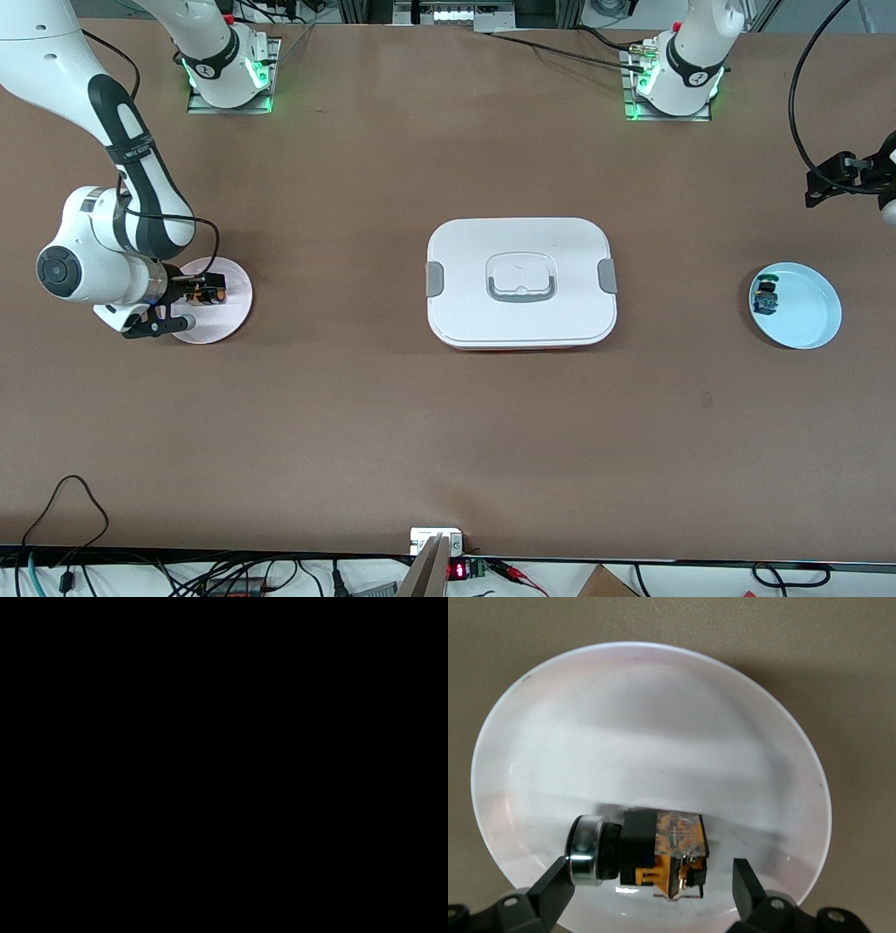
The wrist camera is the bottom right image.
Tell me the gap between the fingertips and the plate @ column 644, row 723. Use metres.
0.086 m
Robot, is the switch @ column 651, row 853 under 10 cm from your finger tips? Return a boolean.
true
